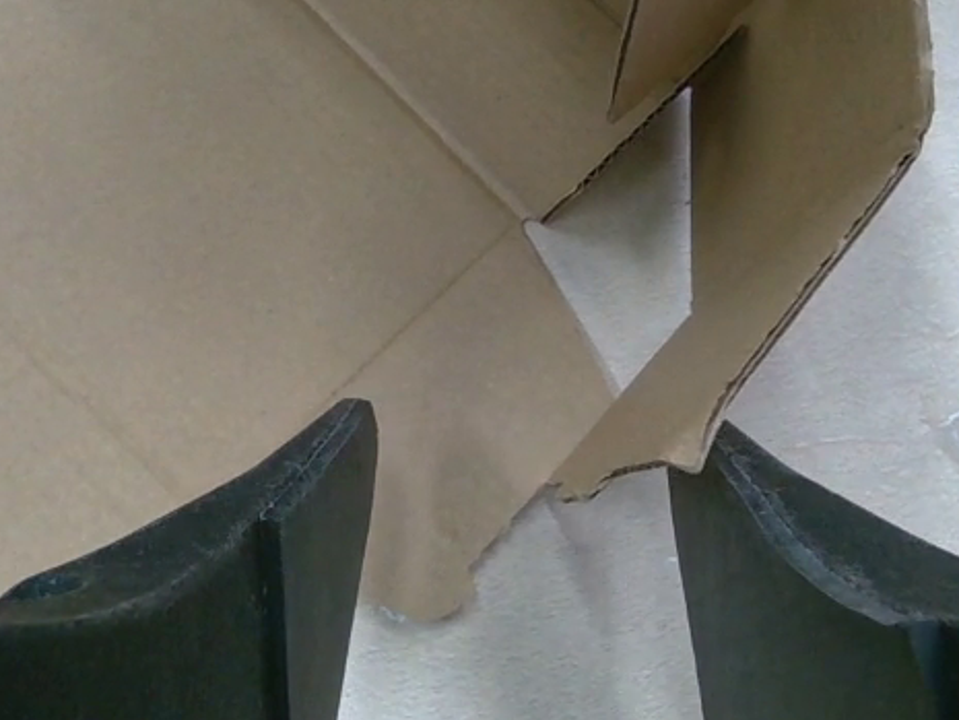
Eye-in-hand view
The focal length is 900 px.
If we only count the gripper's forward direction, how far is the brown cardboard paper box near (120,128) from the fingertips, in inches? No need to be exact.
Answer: 3 inches in the pointing direction.
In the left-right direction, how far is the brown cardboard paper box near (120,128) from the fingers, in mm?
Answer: Should be 86 millimetres left.
